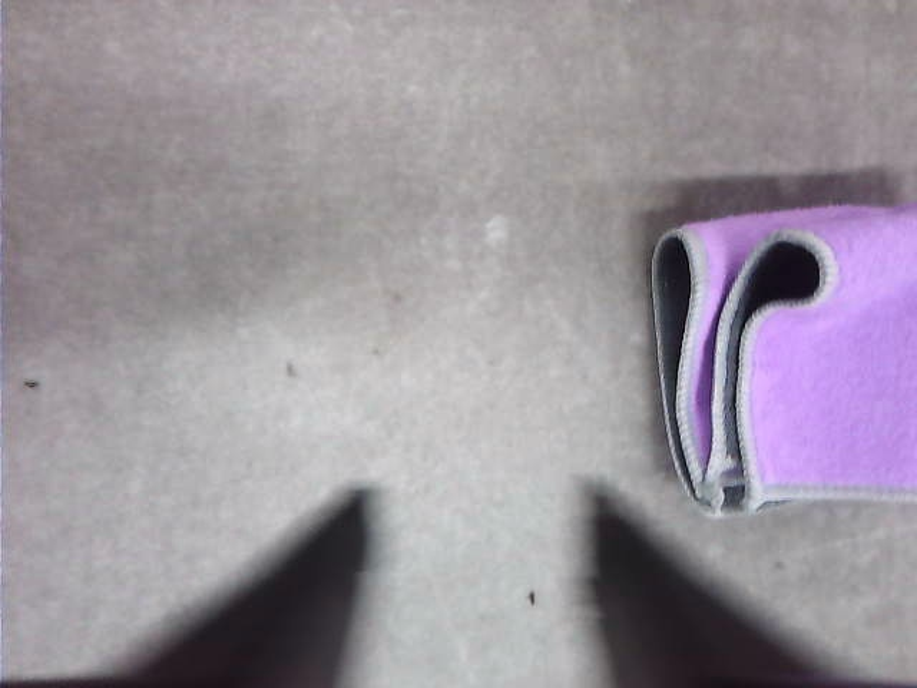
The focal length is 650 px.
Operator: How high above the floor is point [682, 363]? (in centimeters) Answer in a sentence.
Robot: It's 1.8 cm up.
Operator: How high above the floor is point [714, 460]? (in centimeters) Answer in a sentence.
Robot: It's 2.3 cm up.
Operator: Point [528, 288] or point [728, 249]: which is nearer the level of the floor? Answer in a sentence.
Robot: It's point [528, 288].
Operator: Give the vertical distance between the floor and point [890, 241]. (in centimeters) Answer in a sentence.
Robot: It's 4.0 cm up.
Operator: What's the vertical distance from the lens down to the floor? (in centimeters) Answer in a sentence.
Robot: It's 22.4 cm up.
